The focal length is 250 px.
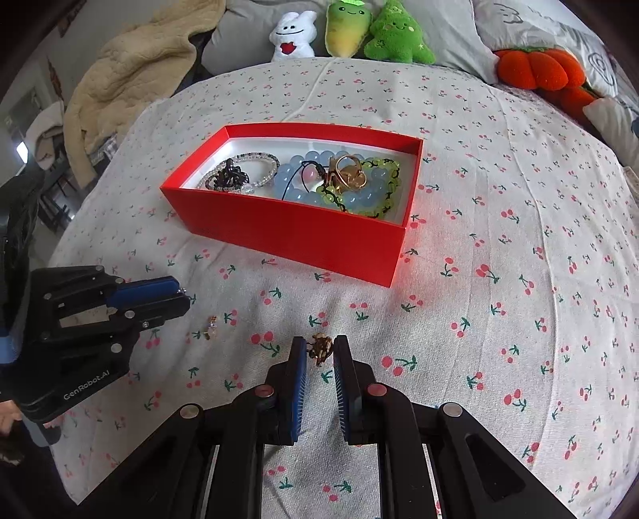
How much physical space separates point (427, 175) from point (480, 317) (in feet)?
0.44

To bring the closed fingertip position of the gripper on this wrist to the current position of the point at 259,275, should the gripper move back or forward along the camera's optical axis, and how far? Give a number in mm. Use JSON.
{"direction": "forward", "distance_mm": 34}

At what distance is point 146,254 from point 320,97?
31.4cm

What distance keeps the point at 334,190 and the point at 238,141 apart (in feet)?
0.41

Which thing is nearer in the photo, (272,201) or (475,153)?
(272,201)

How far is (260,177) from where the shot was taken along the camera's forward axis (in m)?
0.17

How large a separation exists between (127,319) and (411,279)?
0.580 ft

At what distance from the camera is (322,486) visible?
0.297ft

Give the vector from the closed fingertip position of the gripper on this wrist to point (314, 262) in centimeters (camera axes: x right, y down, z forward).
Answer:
(-0.5, -4.8, 2.9)

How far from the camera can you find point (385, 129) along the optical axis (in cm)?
22.1

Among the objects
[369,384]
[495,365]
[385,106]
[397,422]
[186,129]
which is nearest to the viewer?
[397,422]

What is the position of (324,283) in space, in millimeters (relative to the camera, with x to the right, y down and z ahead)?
(3, 1, 154)

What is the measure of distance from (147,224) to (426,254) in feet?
0.86

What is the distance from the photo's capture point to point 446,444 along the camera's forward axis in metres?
0.05

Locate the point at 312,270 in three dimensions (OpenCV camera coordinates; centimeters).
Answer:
(-0.5, -0.7, 16.1)

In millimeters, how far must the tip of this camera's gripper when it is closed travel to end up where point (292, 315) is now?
30

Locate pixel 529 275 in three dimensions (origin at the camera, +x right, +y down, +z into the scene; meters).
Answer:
(0.156, -0.004, 0.134)

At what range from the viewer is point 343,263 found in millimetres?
147

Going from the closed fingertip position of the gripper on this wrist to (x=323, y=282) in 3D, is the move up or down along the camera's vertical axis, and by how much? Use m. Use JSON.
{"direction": "up", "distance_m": 0.036}

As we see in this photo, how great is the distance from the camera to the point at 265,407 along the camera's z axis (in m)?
0.07

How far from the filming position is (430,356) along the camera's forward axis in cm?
12.1

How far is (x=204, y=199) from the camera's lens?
5.63 inches

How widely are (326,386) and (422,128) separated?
0.29m

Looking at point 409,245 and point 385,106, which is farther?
point 385,106

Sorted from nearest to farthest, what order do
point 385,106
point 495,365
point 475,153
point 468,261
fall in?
1. point 495,365
2. point 468,261
3. point 475,153
4. point 385,106

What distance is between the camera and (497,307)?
12.7 cm

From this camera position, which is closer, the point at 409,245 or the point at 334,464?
the point at 334,464
